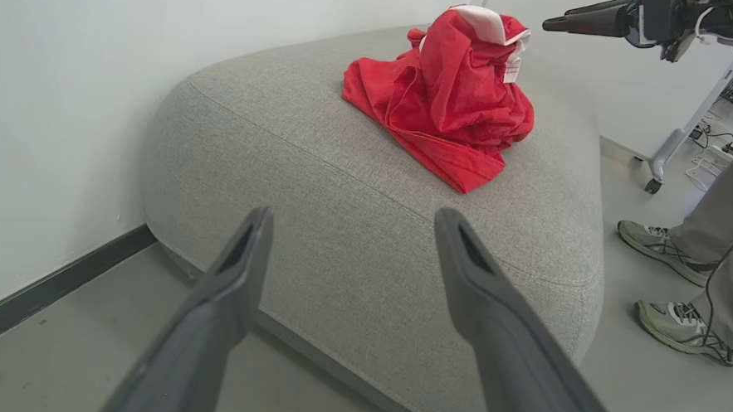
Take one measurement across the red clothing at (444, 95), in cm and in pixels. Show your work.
Actual size ≈ 17.1 cm
Edge pixels: (402, 145), (510, 17)
Size in pixels = √((510 − 402)² + (145 − 17)²) = 167 px
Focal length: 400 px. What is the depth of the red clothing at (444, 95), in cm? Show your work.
Depth = focal length × actual size ÷ size in pixels = 400 × 17.1 ÷ 167 = 41.0 cm
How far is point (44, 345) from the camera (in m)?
0.501
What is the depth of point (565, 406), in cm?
6.6
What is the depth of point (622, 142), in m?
2.055
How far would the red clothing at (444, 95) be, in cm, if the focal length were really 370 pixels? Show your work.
Depth = focal length × actual size ÷ size in pixels = 370 × 17.1 ÷ 167 = 37.9 cm
